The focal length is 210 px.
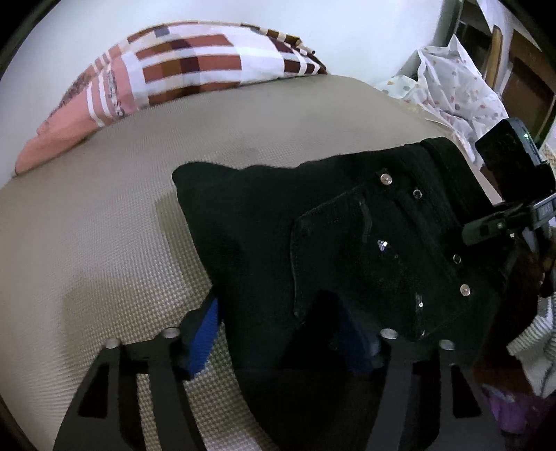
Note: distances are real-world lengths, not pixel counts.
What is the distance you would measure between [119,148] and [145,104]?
100 mm

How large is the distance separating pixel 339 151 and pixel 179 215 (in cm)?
19.3

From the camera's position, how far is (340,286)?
118mm

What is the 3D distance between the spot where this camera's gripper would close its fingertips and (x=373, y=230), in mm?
73

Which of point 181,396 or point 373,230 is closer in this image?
point 181,396

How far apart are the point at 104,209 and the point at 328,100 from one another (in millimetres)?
393

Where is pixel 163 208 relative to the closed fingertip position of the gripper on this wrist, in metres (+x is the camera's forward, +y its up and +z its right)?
(0.033, 0.057, -0.099)

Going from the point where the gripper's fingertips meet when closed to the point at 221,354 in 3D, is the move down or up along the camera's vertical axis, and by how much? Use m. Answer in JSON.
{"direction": "down", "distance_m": 0.038}

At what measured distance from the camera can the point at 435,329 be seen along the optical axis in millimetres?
100

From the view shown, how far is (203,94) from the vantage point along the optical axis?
28.7cm

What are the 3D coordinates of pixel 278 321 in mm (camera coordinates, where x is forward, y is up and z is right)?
(103, -45, 0)

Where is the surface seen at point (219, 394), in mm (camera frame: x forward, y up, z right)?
(97, -96, -35)

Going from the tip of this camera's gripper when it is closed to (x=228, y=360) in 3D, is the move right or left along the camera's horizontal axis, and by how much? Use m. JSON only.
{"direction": "left", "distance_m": 0.030}

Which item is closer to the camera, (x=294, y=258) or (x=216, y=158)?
(x=294, y=258)

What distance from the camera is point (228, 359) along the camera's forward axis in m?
0.11

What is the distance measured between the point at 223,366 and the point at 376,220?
0.450 ft

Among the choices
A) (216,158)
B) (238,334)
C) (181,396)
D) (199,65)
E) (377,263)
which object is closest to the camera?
(181,396)

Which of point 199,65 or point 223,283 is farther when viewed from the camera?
point 199,65

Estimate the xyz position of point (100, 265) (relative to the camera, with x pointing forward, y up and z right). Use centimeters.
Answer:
(12.7, -2.5, -14.4)

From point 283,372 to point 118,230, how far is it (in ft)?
0.55

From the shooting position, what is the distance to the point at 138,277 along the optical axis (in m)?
0.13

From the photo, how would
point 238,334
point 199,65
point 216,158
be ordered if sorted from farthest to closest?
point 199,65 → point 216,158 → point 238,334

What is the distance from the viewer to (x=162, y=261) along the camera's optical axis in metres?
0.14

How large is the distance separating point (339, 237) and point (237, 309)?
74 millimetres

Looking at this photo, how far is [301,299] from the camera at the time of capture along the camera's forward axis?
11.0cm

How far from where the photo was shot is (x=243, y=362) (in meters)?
0.10

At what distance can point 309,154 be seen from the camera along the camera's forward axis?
0.739ft
